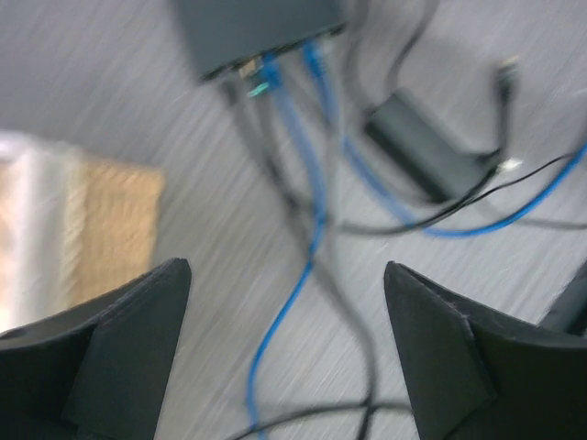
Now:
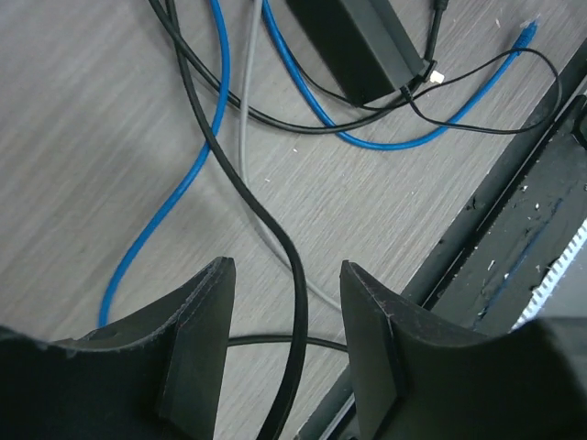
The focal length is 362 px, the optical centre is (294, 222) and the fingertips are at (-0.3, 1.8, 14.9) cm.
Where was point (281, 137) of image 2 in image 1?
[369, 241]
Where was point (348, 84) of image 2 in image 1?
[424, 187]
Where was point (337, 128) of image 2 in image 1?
[420, 225]
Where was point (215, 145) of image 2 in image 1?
[315, 258]
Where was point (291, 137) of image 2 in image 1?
[378, 239]
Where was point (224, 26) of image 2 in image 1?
[316, 164]
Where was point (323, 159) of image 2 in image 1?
[408, 253]
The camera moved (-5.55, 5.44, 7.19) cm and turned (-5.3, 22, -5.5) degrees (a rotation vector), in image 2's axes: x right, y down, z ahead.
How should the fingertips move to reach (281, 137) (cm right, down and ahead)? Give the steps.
Match in image 1: (369, 241)
Lens distortion: small
With the camera's turn undone = (369, 241) rotated by (5.3, -22, 5.5) degrees = (228, 207)
Parallax in y = 207 - 137 = 70 px
Pixels from centre = 207 - 222 = -15 px
Depth = (focal length * move down - pixels from centre * move ahead) / parallax = (362 * 5.44 - (-15) * 7.19) / 70 = (1969.28 - (-107.85)) / 70 = 2077.13 / 70 = 29.7 cm
Right of the camera = (x - centre x) * depth / focal length = (281 - 294) * 29.7 / 362 = -1.1 cm
Down from the camera = (y - centre y) * depth / focal length = (137 - 222) * 29.7 / 362 = -7.0 cm
From the fingertips = (right, down, depth) - fingertips = (-1.1, -7.0, 29.7) - (-0.3, 1.8, 14.9) = (-0.8, -8.8, 14.8) cm
Between the fingers? no
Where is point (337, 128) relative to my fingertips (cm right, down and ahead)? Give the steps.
Match in image 1: (420, 225)
Lens distortion: small
With the camera's turn undone = (420, 225) rotated by (5.3, -22, 5.5) degrees = (277, 197)
Parallax in y = 197 - 128 = 69 px
Pixels from centre = 197 - 222 = -25 px
Depth = (focal length * move down - pixels from centre * move ahead) / parallax = (362 * 5.44 - (-25) * 7.19) / 69 = (1969.28 - (-179.75)) / 69 = 2149.03 / 69 = 31.1 cm
Right of the camera = (x - centre x) * depth / focal length = (337 - 294) * 31.1 / 362 = 3.7 cm
Down from the camera = (y - centre y) * depth / focal length = (128 - 222) * 31.1 / 362 = -8.1 cm
From the fingertips = (right, down, depth) - fingertips = (3.7, -8.1, 31.1) - (-0.3, 1.8, 14.9) = (4.0, -9.9, 16.2) cm
Between the fingers? no
